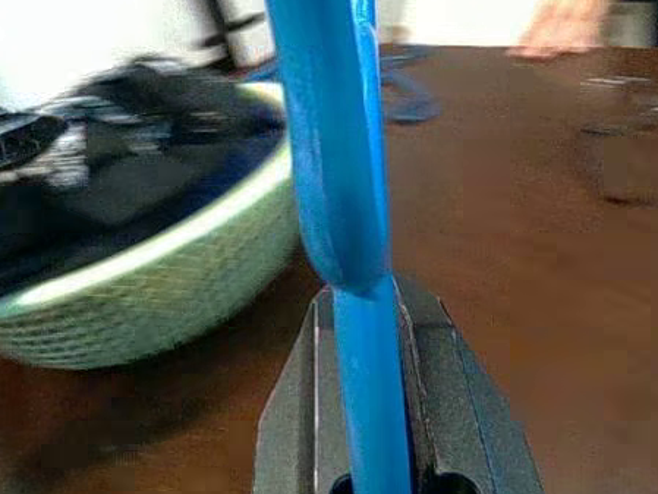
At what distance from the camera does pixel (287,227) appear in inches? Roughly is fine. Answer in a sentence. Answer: Relative to the camera, pixel (287,227) sits at a depth of 13 inches.
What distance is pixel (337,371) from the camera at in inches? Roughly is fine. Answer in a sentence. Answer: Pixel (337,371) sits 3 inches from the camera.
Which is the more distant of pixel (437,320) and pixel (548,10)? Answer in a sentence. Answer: Comparing pixel (548,10) and pixel (437,320), the more distant object is pixel (548,10).
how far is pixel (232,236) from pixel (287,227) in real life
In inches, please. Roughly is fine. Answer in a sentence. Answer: The estimated distance from pixel (232,236) to pixel (287,227) is 2 inches.
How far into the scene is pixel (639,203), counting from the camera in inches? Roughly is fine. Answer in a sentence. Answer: The scene depth at pixel (639,203) is 12 inches.
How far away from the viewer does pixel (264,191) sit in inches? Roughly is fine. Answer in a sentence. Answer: The photo places pixel (264,191) at a depth of 12 inches.
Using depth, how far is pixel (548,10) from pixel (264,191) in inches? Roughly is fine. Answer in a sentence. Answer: Pixel (264,191) lies at a distance from pixel (548,10) of about 17 inches.
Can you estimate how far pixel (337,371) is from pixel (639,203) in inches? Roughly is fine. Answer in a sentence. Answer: The Euclidean distance from pixel (639,203) to pixel (337,371) measures 11 inches.
